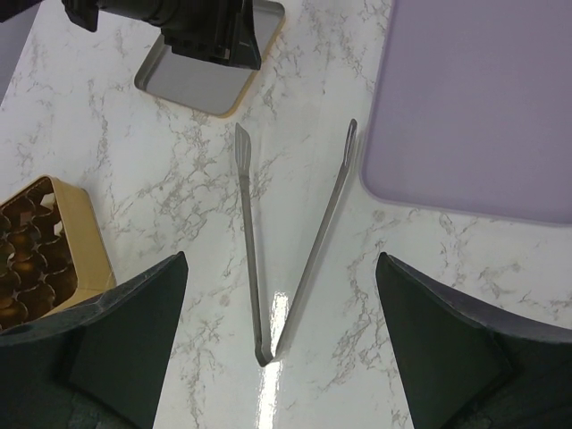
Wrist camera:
- How far in the gripper's pointing direction does the lilac tray located at <469, 134> lie beyond the fingertips?
A) 8.6 in
B) 36.7 in
C) 4.2 in
D) 17.8 in
- A
- How far to the left or right of where the gripper is pointing is the lilac tray located at <469, 134>?
A) 7.8 in right
B) 7.8 in left
- A
